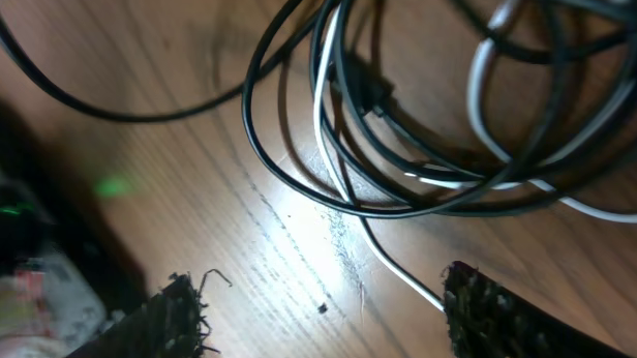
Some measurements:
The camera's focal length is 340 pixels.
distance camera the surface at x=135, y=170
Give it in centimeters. 22.3 centimeters
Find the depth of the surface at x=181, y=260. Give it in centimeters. 22.1 centimeters
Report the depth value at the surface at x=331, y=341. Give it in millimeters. 189 millimeters
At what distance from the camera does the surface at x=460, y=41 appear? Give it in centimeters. 14.0 centimeters
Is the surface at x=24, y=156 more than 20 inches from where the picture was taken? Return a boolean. false
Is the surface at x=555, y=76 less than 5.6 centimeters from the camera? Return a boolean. false
